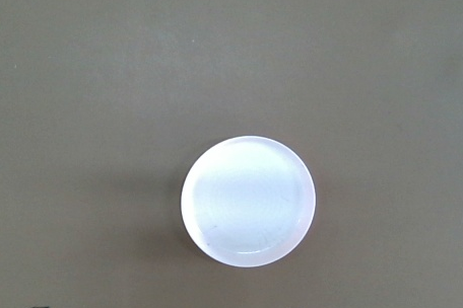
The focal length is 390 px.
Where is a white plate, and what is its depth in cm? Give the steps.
Location: (249, 195)
Endpoints: (201, 248), (295, 154)
Size in the image = sqrt((295 - 201)^2 + (248 - 154)^2) = 133 px
Real size ≈ 18.4 cm
Depth = focal length * real size / size in the image = 390 * 18.4 / 133 = 54.0 cm
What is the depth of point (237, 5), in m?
0.52
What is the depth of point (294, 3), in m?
0.52
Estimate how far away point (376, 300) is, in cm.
58.4
